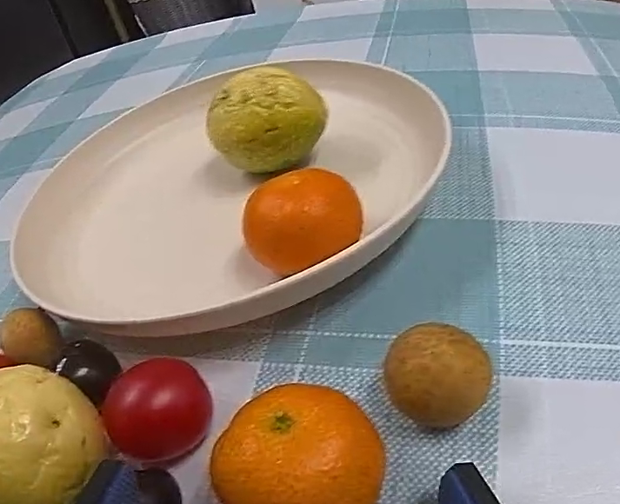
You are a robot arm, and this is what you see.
(1) What is the depth value of point [583, 302]? Give it in millimeters.
Solution: Approx. 161 millimeters
(2) What is the depth value of point [103, 447]? Give it in millimeters.
Solution: Approx. 125 millimeters
(3) What is the depth value of point [607, 215]? Give it in millimeters.
Solution: Approx. 191 millimeters
(4) What is the depth value of point [155, 191]? Give it in millimeters.
Solution: Approx. 261 millimeters
(5) What is the depth value of point [231, 59]? Give it in millimeters.
Solution: Approx. 416 millimeters
(6) What is the depth value of point [597, 391]? Give it in millimeters.
Solution: Approx. 135 millimeters
(7) At what distance from the camera does point [267, 249] appear? Give it in millimeters.
Solution: Approx. 180 millimeters
(8) Calculate the distance from point [231, 59] to point [155, 191]. Give it in millimeters.
Solution: Approx. 202 millimeters
